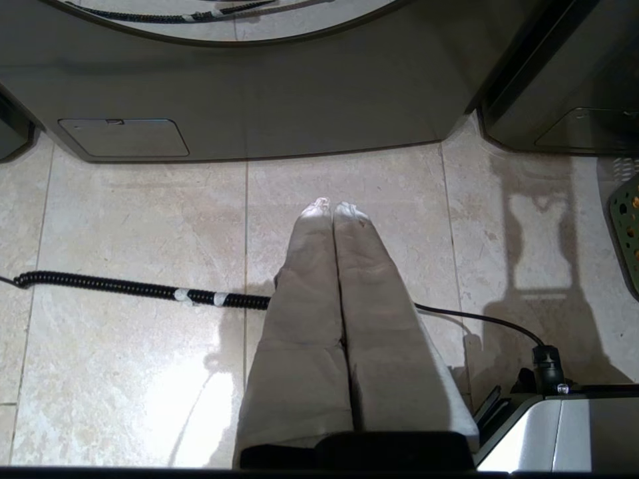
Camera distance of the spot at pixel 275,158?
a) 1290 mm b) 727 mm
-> b
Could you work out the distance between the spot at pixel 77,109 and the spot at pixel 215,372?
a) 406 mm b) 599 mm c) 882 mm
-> a
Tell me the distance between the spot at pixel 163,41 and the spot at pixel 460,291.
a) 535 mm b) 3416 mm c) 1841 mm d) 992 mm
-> a
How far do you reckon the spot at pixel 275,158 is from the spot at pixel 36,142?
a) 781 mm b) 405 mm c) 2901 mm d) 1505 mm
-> b
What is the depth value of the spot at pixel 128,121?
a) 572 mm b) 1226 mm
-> a
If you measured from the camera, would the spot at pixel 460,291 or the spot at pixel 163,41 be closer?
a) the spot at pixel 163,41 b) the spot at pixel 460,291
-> a
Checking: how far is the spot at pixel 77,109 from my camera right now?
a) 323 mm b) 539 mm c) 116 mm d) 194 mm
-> b
